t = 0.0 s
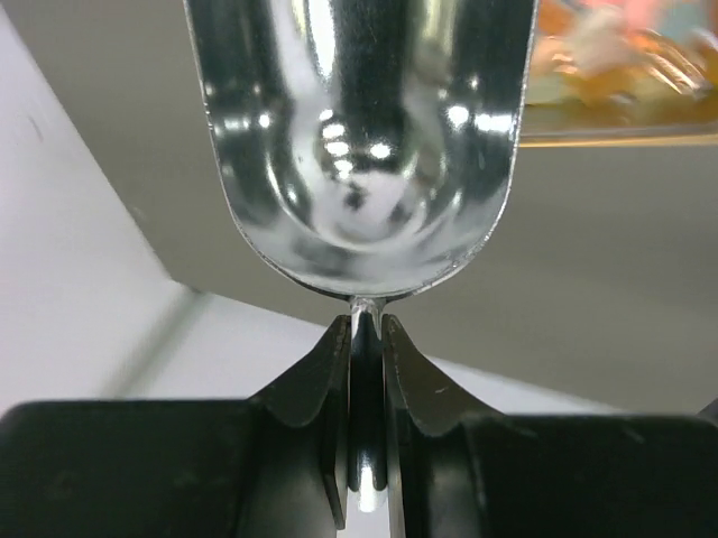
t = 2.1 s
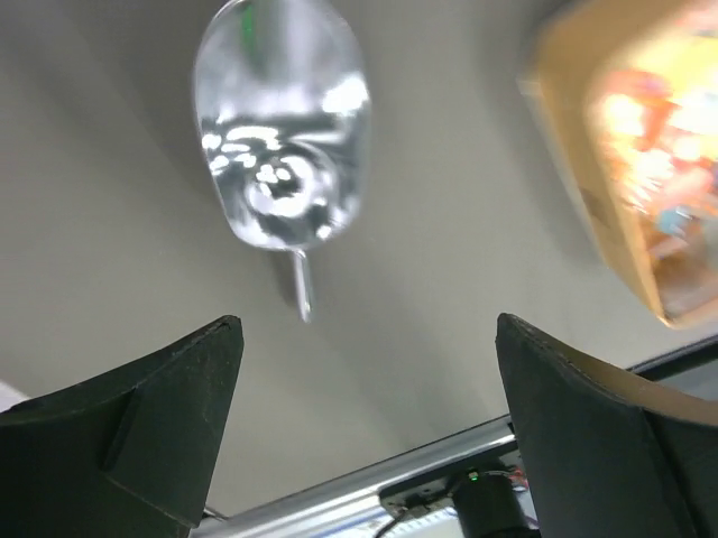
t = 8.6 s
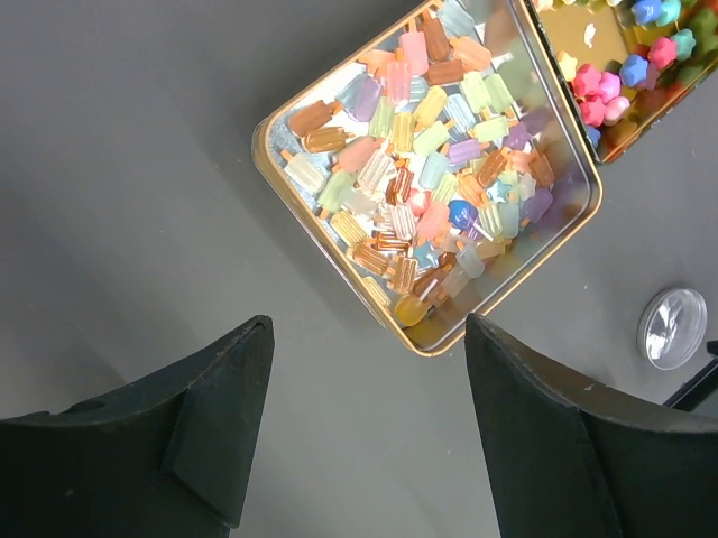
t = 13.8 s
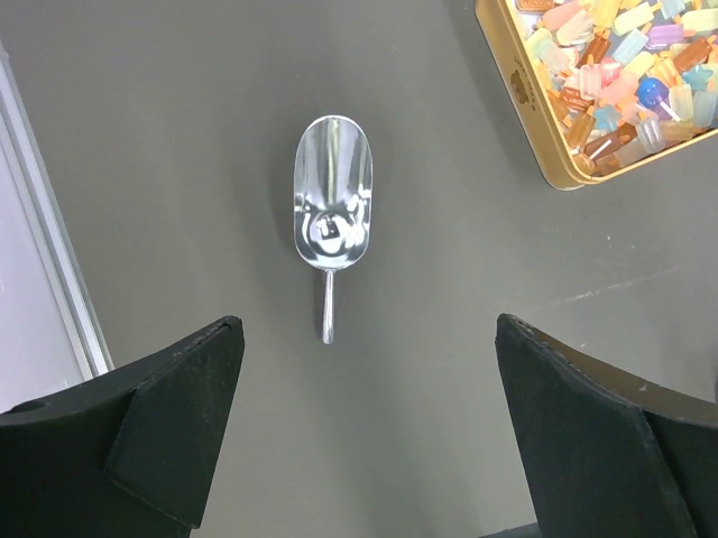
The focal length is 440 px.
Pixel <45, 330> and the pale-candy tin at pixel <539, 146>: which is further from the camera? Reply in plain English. Pixel <45, 330> is more distant.
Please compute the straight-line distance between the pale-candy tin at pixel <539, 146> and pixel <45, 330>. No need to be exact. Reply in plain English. Looks like 19 in.
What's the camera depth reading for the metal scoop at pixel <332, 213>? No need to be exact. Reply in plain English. Looks like 13 in.
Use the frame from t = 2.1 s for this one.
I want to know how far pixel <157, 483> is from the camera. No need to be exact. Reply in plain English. Approximately 4 in.
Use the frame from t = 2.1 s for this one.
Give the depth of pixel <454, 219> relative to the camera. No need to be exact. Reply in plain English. Maybe 10 in.
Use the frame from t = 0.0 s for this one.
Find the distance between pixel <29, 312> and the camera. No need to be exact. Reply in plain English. Roughly 19 in from the viewpoint.
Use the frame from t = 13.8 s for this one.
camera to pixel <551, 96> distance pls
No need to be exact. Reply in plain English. 14 in or so.
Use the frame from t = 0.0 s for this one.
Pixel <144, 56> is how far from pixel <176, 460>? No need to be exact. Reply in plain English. 17 in
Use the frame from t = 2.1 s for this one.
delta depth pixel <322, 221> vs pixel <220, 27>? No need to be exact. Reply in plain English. Depth difference is 3 in.
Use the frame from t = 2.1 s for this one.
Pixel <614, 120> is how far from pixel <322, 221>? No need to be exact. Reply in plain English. It comes to 6 in.
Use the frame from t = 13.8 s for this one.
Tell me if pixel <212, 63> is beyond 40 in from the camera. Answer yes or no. No
